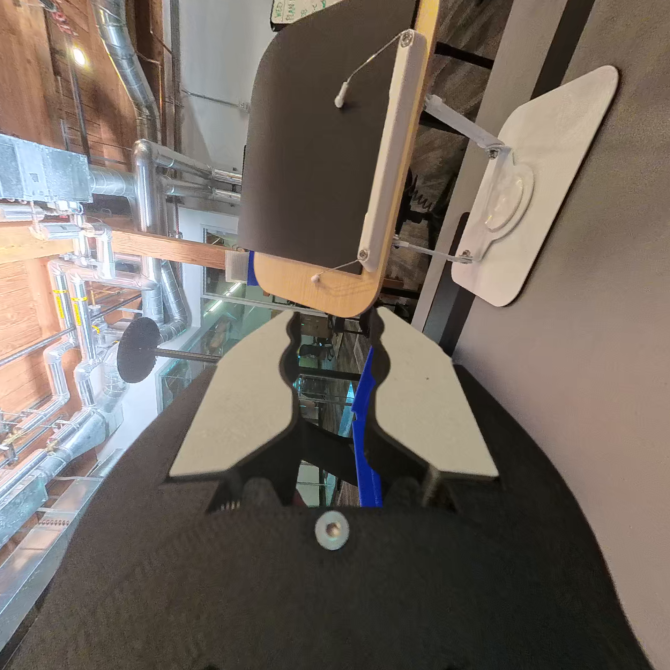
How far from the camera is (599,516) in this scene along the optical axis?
0.20m

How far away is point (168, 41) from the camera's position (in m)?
3.27

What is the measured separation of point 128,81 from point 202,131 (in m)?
1.35

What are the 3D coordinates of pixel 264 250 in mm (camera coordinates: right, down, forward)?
(-109, -131, 432)

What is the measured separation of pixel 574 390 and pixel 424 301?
340 mm

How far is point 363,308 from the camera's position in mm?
329

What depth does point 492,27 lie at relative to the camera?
1861mm

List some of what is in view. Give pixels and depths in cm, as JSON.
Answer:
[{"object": "grey table", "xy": [598, 326], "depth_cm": 22.5}, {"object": "white base plate", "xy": [526, 188], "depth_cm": 31.5}]

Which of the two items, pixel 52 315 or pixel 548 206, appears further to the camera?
pixel 52 315

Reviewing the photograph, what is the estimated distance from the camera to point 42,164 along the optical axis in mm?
1675

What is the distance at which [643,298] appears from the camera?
0.652 feet

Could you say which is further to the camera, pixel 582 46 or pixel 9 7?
pixel 9 7

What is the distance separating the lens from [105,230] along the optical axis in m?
2.21

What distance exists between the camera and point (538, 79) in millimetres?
331

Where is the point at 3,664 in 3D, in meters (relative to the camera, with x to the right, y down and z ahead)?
(-2.886, 2.864, 2.446)

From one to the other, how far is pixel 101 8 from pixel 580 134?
3543mm

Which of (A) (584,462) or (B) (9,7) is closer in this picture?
(A) (584,462)

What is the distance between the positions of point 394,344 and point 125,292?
4.36 meters
